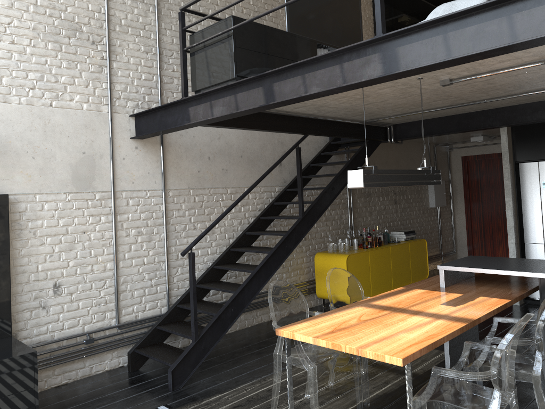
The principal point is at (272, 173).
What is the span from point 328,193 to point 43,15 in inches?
137

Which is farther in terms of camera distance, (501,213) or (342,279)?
(501,213)

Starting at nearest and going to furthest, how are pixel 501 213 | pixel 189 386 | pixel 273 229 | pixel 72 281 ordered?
pixel 189 386 → pixel 72 281 → pixel 273 229 → pixel 501 213

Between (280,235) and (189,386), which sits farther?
(280,235)

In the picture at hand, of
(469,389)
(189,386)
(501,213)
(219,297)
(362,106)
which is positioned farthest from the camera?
(501,213)

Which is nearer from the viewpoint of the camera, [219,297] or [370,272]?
[219,297]

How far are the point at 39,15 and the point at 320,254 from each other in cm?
440

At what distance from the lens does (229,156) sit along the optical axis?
5749 millimetres

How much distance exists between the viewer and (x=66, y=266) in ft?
14.2

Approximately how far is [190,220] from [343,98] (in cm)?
219

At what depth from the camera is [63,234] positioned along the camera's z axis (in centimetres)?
431

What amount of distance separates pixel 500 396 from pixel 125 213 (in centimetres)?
363

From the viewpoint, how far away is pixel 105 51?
4.73 meters

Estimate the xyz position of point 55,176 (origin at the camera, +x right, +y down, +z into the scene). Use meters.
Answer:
(-1.98, 0.02, 4.30)

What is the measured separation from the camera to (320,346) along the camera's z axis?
352 cm

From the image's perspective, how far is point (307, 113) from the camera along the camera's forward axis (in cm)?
516

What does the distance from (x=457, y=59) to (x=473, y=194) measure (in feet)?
26.4

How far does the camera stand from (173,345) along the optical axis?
5.04m

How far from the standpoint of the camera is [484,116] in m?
5.51

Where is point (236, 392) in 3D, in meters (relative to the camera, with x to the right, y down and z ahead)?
(-0.30, 1.80, 3.88)

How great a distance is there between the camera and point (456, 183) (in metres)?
9.94

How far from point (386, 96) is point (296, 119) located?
1072 millimetres

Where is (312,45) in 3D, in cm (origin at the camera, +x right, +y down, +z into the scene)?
(38, -122, 450)
